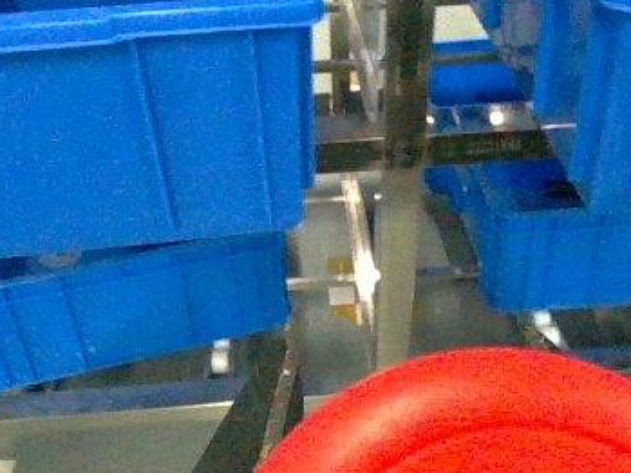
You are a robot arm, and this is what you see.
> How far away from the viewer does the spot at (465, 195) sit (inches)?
42.6
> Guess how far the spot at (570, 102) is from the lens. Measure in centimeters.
51.9
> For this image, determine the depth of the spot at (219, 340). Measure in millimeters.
987
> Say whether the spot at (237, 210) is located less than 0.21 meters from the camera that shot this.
no
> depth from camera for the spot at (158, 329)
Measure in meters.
0.949
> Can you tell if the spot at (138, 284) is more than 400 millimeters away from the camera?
yes
